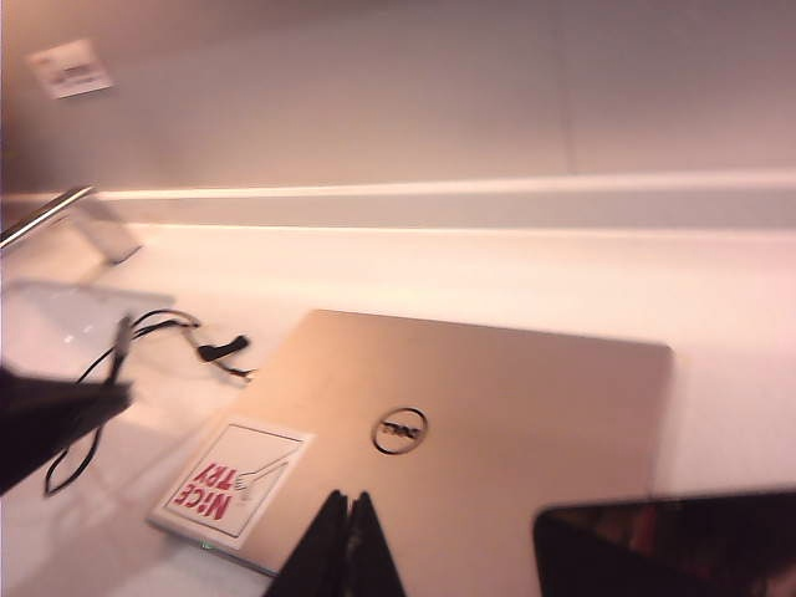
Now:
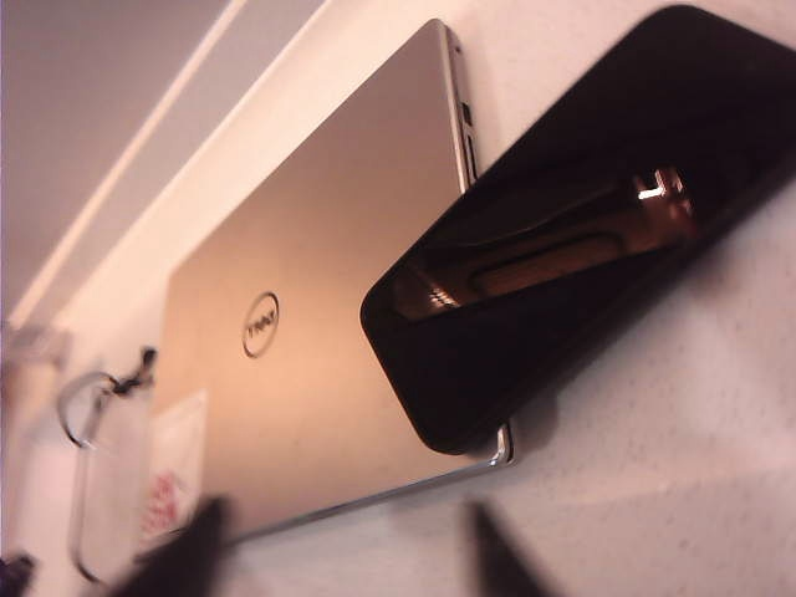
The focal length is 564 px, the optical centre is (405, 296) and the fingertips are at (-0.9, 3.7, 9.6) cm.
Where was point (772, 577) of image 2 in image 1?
out of view
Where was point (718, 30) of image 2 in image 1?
out of view
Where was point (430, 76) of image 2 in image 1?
[650, 385]
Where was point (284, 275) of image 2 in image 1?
[444, 413]
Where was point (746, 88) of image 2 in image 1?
out of view
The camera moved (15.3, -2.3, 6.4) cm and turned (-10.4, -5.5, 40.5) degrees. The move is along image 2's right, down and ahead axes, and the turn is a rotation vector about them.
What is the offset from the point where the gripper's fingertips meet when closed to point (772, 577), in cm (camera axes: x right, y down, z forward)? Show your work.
Match in image 1: out of view, so can't triangulate
Estimated depth ≈ 14.0 cm
Right of the camera = (x - centre x) * depth / focal length = (772 - 405) * 14.0 / 564 = 9.1 cm
Down from the camera = (y - centre y) * depth / focal length = (577 - 296) * 14.0 / 564 = 7.0 cm
Offset = (right, down, depth) - fingertips = (9.1, 7.0, 14.0) - (-0.9, 3.7, 9.6) = (10.0, 3.3, 4.4) cm
If I closed now, would that point be between the fingertips? no
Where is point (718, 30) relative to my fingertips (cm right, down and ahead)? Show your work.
Match in image 1: out of view, so can't triangulate
Estimated depth ≈ 18.3 cm
Right of the camera = (x - centre x) * depth / focal length = (718 - 405) * 18.3 / 564 = 10.2 cm
Down from the camera = (y - centre y) * depth / focal length = (30 - 296) * 18.3 / 564 = -8.6 cm
Offset = (right, down, depth) - fingertips = (10.2, -8.6, 18.3) - (-0.9, 3.7, 9.6) = (11.1, -12.3, 8.7) cm
If I closed now, would that point be between the fingertips? no
